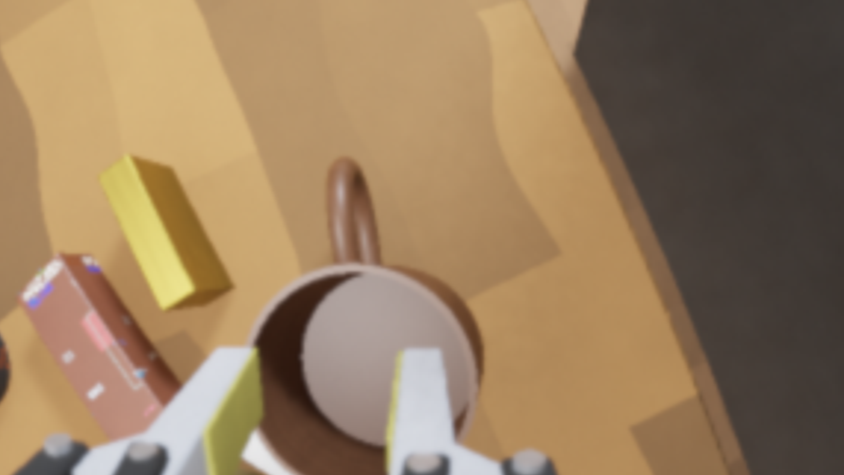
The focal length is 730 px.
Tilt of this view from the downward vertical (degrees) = 8
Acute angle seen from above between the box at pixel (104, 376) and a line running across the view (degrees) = 50
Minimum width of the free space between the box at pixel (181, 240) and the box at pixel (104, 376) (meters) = 0.03
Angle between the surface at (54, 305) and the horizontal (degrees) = 0
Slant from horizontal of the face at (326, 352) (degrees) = 0
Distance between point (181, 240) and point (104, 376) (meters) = 0.07
